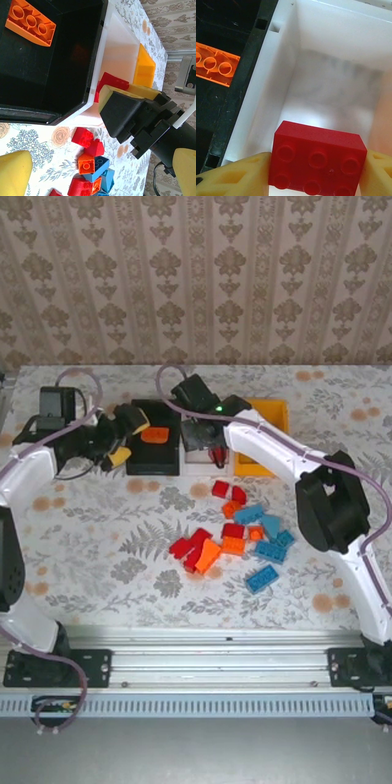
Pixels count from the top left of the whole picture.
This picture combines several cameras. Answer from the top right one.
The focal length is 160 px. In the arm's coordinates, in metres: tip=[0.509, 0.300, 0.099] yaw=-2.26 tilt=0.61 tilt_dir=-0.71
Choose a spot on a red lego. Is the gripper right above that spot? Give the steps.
Red lego: at (317, 161)
Spot straight below the gripper: (314, 158)
Offset right in the picture ≈ 0.000 m
Offset up in the picture ≈ 0.001 m
Picture right, in the arm's axes = (cos(yaw), sin(yaw)) = (cos(-2.26), sin(-2.26)) = (-0.636, -0.772)
Picture up, in the arm's axes = (-sin(yaw), cos(yaw)) = (0.772, -0.636)
Move = offset right × picture right + offset up × picture up = 0.000 × (-0.636, -0.772) + 0.001 × (0.772, -0.636) = (0.001, -0.001) m
New position = tip + move = (0.509, 0.300) + (0.001, -0.001) = (0.510, 0.299) m
Distance to move = √(0.001² + (-0.001)²) = 0.001 m
Lined up (within 0.02 m)? 0.001 < 0.02, so yes
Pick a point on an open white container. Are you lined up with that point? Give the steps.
Open white container: at (343, 36)
Spot straight below the gripper: (314, 158)
Offset right in the picture ≈ 0.028 m
Offset up in the picture ≈ 0.097 m
Picture right, in the arm's axes = (cos(yaw), sin(yaw)) = (cos(-2.26), sin(-2.26)) = (-0.636, -0.772)
Picture up, in the arm's axes = (-sin(yaw), cos(yaw)) = (0.772, -0.636)
Move = offset right × picture right + offset up × picture up = 0.028 × (-0.636, -0.772) + 0.097 × (0.772, -0.636) = (0.057, -0.083) m
New position = tip + move = (0.509, 0.300) + (0.057, -0.083) = (0.566, 0.217) m
Distance to move = √(0.057² + (-0.083)²) = 0.101 m
Lined up (within 0.02 m)? 0.101 ≥ 0.02, so no
